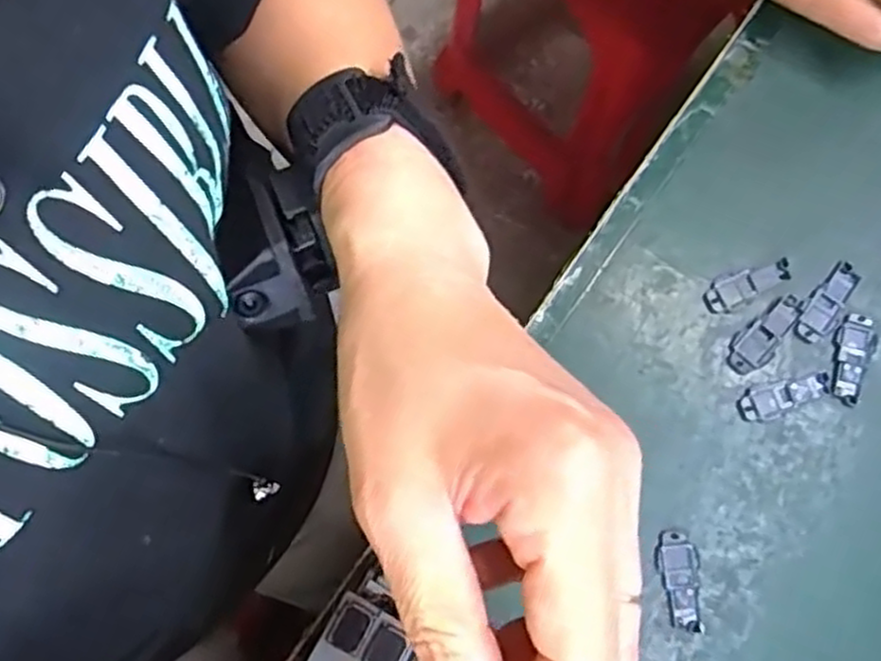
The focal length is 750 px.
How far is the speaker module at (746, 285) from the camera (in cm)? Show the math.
Edge pixels: (705, 305), (788, 260)
Real span ~ 4.2 cm
Span in pixels = sqrt((788 - 705)**2 + (305 - 260)**2) = 94 px
Distance = focal length * real span / span in pixels = 750 * 4.2 / 94 = 33.5 cm
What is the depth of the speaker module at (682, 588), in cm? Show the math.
Edge pixels: (675, 530), (682, 629)
Real span ~ 4.1 cm
Span in pixels = sqrt((682 - 675)**2 + (629 - 530)**2) = 99 px
Distance = focal length * real span / span in pixels = 750 * 4.1 / 99 = 31.1 cm
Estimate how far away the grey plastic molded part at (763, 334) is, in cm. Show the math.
Edge pixels: (726, 363), (801, 302)
Real span ~ 4.2 cm
Span in pixels = sqrt((801 - 726)**2 + (363 - 302)**2) = 97 px
Distance = focal length * real span / span in pixels = 750 * 4.2 / 97 = 32.5 cm
